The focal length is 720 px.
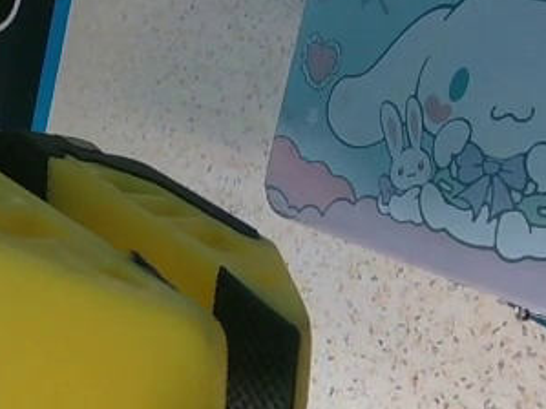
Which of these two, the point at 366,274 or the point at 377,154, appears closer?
the point at 377,154

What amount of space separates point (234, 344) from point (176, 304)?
20mm

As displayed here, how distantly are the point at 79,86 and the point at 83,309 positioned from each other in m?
0.569

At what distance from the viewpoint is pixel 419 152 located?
7.54 inches

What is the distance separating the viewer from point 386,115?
20.3 cm

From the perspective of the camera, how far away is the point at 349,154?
21.3cm

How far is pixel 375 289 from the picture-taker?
30.0 cm

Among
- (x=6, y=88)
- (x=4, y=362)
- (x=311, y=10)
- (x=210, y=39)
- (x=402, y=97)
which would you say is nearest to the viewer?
(x=4, y=362)

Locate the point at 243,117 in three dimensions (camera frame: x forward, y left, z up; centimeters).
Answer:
(39.8, 1.7, 4.7)

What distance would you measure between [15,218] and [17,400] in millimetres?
24

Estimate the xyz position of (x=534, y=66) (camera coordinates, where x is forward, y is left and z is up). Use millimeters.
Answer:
(168, -57, 30)

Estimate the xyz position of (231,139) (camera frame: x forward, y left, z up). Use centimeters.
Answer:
(40.6, 2.4, 3.5)

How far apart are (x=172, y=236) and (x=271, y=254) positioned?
0.018 m

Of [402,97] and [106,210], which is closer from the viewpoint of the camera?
[106,210]

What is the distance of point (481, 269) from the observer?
17.0 cm

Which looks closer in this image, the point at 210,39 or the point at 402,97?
the point at 402,97

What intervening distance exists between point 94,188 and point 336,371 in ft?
0.702

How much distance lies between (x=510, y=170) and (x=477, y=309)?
0.335 ft

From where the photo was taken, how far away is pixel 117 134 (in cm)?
53.2

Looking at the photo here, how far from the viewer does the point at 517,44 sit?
17.2 centimetres

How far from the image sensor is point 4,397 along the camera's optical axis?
0.069 metres

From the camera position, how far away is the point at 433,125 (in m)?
0.189

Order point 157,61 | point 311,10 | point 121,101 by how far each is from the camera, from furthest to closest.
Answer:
point 121,101 > point 157,61 > point 311,10
